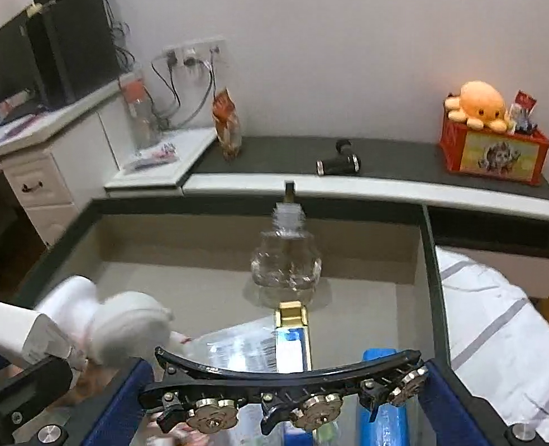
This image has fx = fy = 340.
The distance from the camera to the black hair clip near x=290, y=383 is 9.4 centimeters.
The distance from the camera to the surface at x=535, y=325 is 18.7 centimeters.
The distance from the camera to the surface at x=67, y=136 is 89.8 centimeters.
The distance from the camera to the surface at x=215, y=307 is 23.9 centimeters.
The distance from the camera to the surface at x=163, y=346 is 16.5 centimeters.
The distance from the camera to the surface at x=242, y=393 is 9.4 centimeters.
